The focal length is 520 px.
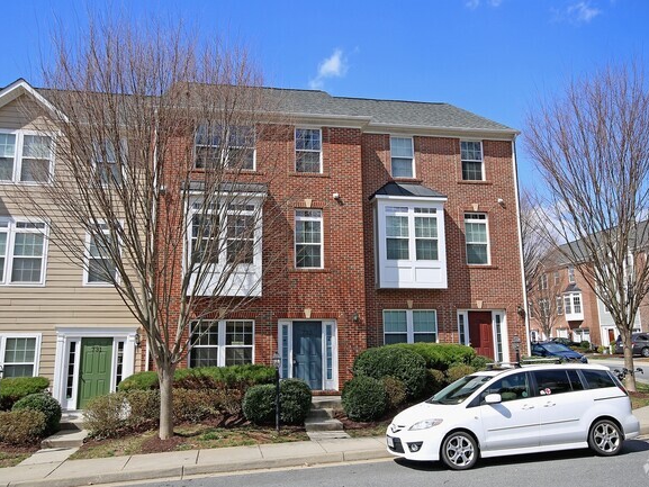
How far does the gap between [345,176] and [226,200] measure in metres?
6.30

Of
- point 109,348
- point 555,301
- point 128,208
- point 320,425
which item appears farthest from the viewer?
point 555,301

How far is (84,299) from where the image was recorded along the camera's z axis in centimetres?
1465

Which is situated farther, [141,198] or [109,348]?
[109,348]

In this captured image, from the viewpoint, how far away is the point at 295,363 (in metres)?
15.2

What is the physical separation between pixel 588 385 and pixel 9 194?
49.7ft

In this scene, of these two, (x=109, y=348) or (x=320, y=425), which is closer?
(x=320, y=425)

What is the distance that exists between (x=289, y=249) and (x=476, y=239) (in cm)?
665

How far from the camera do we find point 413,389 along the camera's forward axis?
1316cm

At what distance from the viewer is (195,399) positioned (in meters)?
12.3

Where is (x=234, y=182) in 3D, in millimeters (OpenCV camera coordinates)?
(-1902, -1284, 10862)

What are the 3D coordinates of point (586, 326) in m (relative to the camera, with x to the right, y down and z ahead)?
(24.46, 7.77, 49.03)

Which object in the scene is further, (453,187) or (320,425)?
(453,187)

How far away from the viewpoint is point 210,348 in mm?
14948

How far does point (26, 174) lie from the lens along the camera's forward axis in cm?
1481

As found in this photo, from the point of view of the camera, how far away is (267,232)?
14.2m

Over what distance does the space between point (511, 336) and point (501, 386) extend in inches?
350

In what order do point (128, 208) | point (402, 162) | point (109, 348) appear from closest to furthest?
point (128, 208), point (109, 348), point (402, 162)

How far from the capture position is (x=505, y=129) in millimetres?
18384

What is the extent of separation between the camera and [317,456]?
9618 millimetres

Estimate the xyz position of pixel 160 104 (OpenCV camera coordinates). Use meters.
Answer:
(-3.22, -2.73, 10.03)

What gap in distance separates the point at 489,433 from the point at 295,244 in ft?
28.3

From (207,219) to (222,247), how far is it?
0.68 metres
